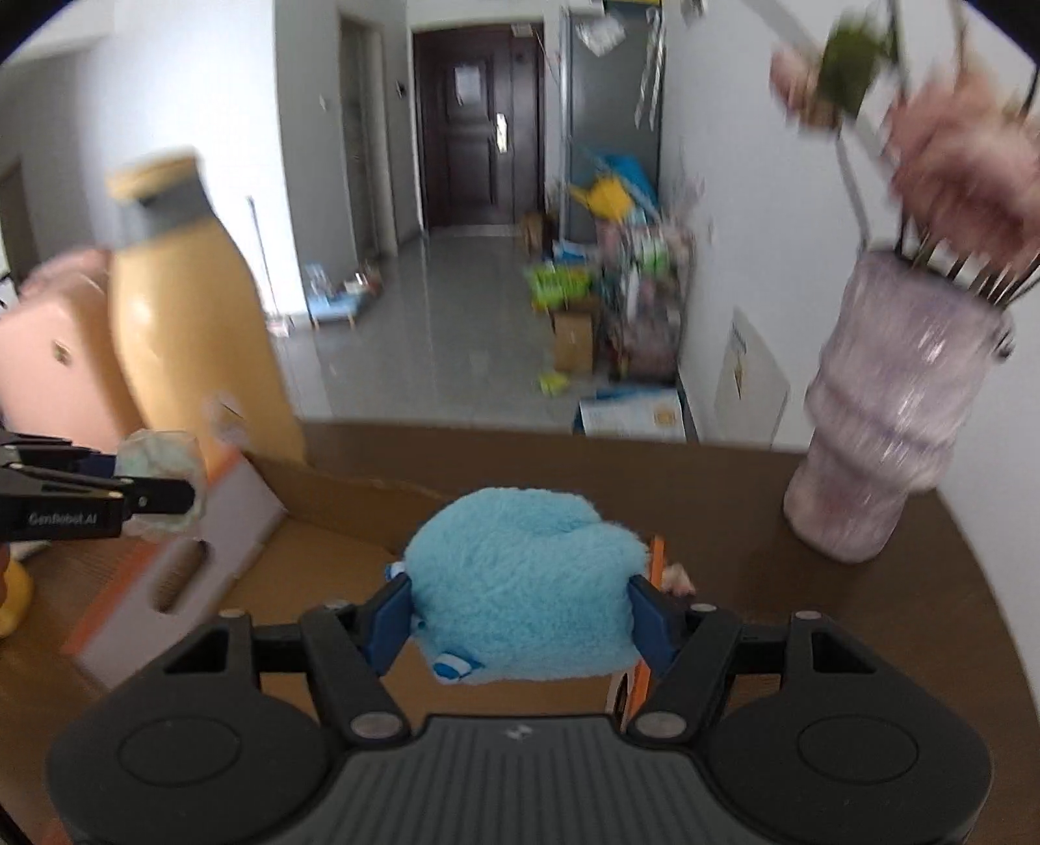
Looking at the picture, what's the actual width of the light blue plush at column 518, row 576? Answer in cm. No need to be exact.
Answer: 6
